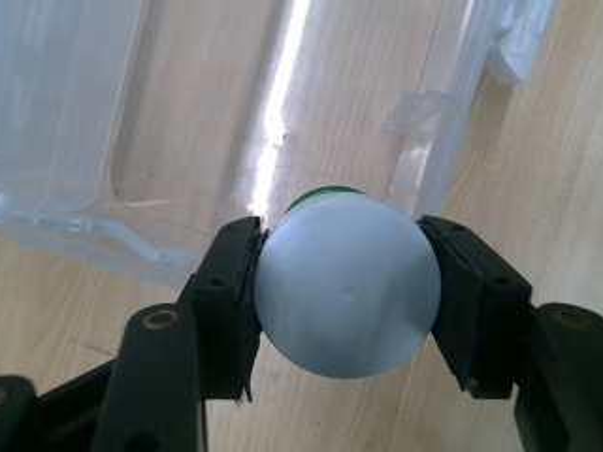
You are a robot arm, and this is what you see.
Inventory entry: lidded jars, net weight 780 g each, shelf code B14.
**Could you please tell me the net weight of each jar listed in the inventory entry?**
Each jar is listed with a net weight of 780 g.

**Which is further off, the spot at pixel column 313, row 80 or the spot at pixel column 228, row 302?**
The spot at pixel column 313, row 80

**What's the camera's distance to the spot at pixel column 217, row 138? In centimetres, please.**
~25.5 cm

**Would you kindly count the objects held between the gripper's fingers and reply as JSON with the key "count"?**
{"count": 1}

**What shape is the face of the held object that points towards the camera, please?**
Round, like a disc

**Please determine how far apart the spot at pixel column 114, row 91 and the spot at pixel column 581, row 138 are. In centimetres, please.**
~28.6 cm

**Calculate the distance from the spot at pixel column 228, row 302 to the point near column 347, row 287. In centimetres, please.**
~2.4 cm

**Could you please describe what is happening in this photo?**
A black two-fingered gripper is holding an object with a round, pale grey-white lid and a bit of green showing behind it. Beyond it, a clear plastic container rests on a light wood-grain surface. A bright streak of light is reflected in the container.

